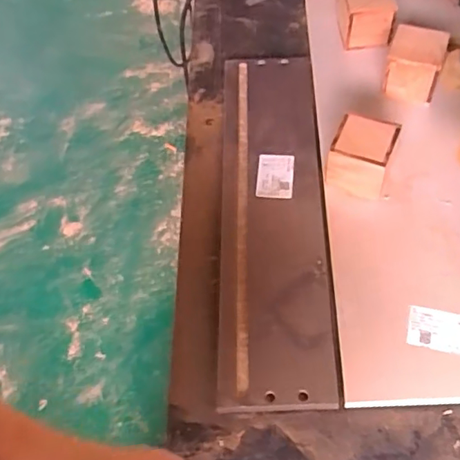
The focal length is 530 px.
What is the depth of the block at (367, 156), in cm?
56.9
